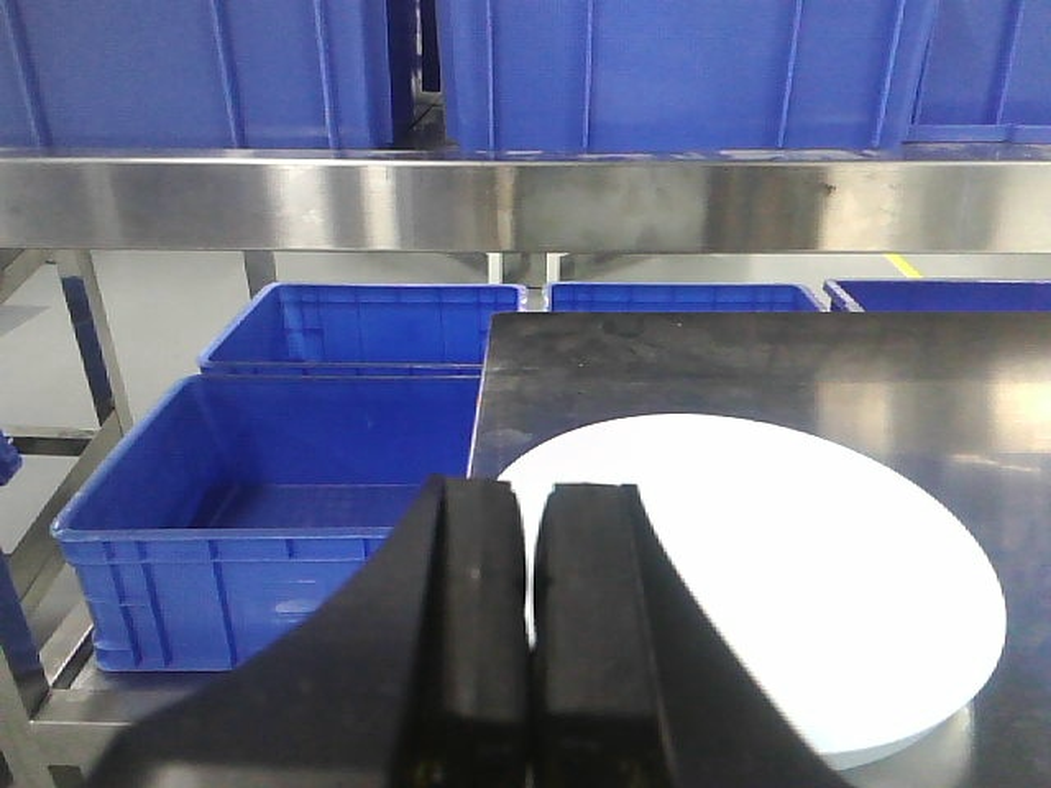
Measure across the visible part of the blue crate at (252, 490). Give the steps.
Physical size ≈ 40.9 cm
Opposite edges: (94, 636), (375, 379)
Size in pixels = sqrt((375 - 94)^2 + (636 - 379)^2) = 381 px
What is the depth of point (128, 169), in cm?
51.9
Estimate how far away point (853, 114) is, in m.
0.55
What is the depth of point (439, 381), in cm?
102.0
